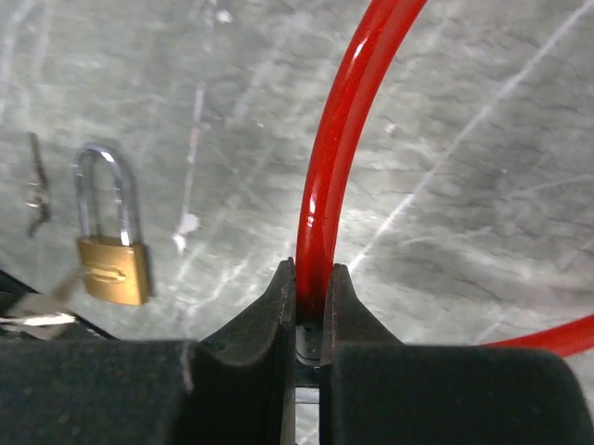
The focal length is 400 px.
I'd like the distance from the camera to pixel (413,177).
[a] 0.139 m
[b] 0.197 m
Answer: [b] 0.197 m
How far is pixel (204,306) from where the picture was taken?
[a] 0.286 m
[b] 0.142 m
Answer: [a] 0.286 m
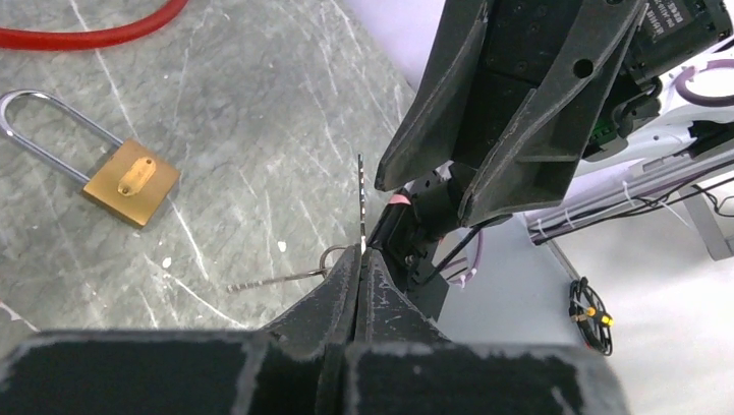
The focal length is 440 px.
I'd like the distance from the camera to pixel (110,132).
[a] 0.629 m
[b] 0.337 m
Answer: [b] 0.337 m
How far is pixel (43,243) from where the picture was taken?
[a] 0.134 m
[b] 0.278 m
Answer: [b] 0.278 m
